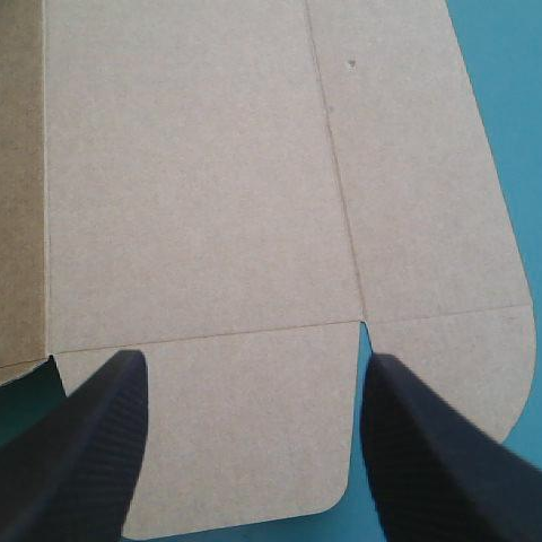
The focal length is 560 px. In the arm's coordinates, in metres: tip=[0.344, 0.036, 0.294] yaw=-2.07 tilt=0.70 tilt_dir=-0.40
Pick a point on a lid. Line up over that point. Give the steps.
Lid: at (194, 192)
Spot straight below the gripper: (276, 421)
Offset right in the picture ≈ -0.054 m
Offset up in the picture ≈ 0.141 m
Picture right, in the arm's axes = (cos(yaw), sin(yaw)) = (cos(-2.07), sin(-2.07)) = (-0.479, -0.878)
Picture up, in the arm's axes = (-sin(yaw), cos(yaw)) = (0.878, -0.479)
Move = offset right × picture right + offset up × picture up = -0.054 × (-0.479, -0.878) + 0.141 × (0.878, -0.479) = (0.150, -0.020) m
Target = tip + move = (0.344, 0.036) + (0.150, -0.020) = (0.494, 0.016) m
Distance to move = √(0.150² + (-0.020)²) = 0.151 m
Lined up to begin with (within 0.02 m)? 0.151 ≥ 0.02, so no
